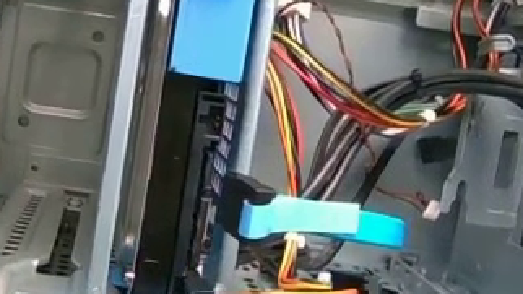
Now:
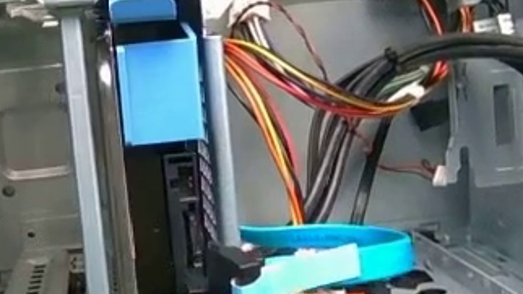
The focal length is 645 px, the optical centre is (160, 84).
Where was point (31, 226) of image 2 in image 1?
[37, 160]
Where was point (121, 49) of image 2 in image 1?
out of view
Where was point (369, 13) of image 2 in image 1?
[401, 41]
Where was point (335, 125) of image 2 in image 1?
[348, 129]
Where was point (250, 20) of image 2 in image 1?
[291, 16]
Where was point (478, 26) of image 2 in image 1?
[503, 72]
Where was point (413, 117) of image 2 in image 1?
[419, 149]
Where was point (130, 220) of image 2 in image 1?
[154, 142]
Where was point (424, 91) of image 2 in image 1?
[438, 118]
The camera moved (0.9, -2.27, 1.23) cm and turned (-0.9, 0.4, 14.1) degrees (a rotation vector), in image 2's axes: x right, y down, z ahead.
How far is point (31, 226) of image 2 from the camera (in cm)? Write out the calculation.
Same point in image 1: (37, 160)
Lens distortion: small
With the camera's turn undone = (37, 160) rotated by (0.9, -0.4, -14.1) degrees = (54, 178)
Shift in y = 178 − 226 = -48 px
Pixels from centre = 178 − 84 = 94 px
Depth = (focal length × move down − pixels from centre × move ahead) ÷ shift = (645 × (-2.27) − 94 × 1.23) ÷ (-48) = (-1464.15 − 115.62) ÷ (-48) = -1579.77 ÷ (-48) = 32.9 cm
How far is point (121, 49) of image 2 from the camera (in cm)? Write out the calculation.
Same point in image 1: out of view, so can't triangulate
Depth by eye ≈ 16.6 cm
